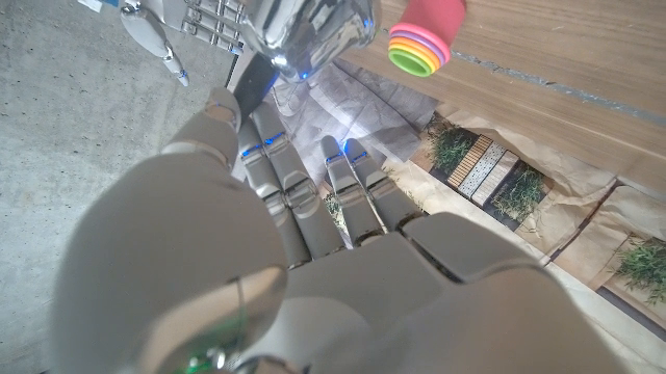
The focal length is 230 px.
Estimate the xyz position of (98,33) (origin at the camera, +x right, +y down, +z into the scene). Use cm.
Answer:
(-62.5, -39.7, 63.5)

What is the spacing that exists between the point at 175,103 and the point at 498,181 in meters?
1.042

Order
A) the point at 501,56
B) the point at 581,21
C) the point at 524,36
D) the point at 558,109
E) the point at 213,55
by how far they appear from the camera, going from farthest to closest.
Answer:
the point at 213,55, the point at 558,109, the point at 501,56, the point at 524,36, the point at 581,21

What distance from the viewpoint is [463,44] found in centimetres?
28.7

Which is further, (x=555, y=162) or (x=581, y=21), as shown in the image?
(x=555, y=162)

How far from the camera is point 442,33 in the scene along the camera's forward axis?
0.716 feet

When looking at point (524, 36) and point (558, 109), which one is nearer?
point (524, 36)

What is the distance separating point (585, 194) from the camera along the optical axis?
450 mm

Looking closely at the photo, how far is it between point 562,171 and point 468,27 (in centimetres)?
40.8

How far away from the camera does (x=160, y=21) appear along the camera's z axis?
0.354m

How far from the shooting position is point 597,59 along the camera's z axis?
0.204 metres

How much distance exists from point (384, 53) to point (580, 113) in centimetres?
30.7

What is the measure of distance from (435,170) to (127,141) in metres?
0.992

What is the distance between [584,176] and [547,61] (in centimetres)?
36.3

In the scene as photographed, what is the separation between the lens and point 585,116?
297mm

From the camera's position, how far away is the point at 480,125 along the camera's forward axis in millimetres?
527

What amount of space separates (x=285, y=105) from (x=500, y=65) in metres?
0.636

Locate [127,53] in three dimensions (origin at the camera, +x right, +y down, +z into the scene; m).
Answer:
(-0.601, -0.384, 0.699)

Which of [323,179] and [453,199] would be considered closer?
[453,199]

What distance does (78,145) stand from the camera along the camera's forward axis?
717mm

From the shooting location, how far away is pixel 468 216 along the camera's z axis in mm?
526

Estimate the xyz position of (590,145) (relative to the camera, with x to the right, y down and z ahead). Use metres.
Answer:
(0.414, -0.067, 0.368)

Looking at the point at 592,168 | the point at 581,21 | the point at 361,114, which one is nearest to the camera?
the point at 581,21
